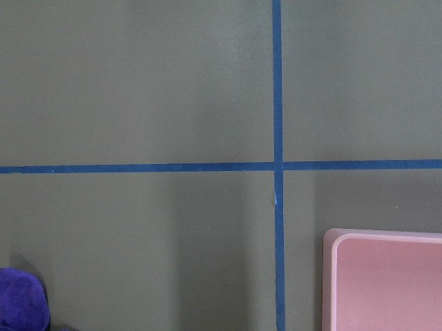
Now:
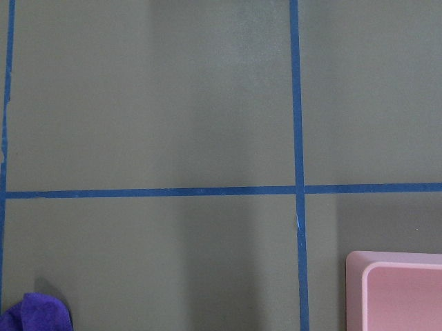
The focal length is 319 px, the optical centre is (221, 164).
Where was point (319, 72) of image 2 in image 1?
[301, 46]
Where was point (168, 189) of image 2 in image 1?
[145, 164]
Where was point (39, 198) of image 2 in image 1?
[15, 173]
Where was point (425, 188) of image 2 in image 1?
[405, 165]
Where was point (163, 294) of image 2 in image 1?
[138, 271]
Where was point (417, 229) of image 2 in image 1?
[396, 207]
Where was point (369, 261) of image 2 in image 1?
[341, 234]
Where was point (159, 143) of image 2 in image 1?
[137, 117]
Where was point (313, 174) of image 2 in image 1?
[292, 150]
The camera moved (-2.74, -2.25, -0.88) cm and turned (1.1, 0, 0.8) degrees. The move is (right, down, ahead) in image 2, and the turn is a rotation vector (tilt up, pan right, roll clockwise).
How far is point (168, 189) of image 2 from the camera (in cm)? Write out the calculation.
Same point in image 1: (145, 164)
Lens distortion: small
Corrected for the turn = (145, 164) rotated by (-1.1, 0, -0.8) degrees = (145, 171)
Shift in x = 145 - 168 = -23 px
Pixels from centre = 145 - 221 = -76 px
Depth = (focal length * move right - pixels from centre * move ahead) / shift = (319 * (-2.74) - (-76) * (-0.88)) / (-23) = (-874.06 - 66.88) / (-23) = -940.94 / (-23) = 40.9 cm
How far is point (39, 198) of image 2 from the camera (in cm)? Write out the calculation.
Same point in image 1: (15, 173)
Lens distortion: small
Corrected for the turn = (15, 173) rotated by (-1.1, 0, -0.8) degrees = (15, 182)
Shift in x = 15 - 39 = -24 px
Pixels from centre = 15 - 221 = -206 px
Depth = (focal length * move right - pixels from centre * move ahead) / shift = (319 * (-2.74) - (-206) * (-0.88)) / (-24) = (-874.06 - 181.28) / (-24) = -1055.34 / (-24) = 44.0 cm
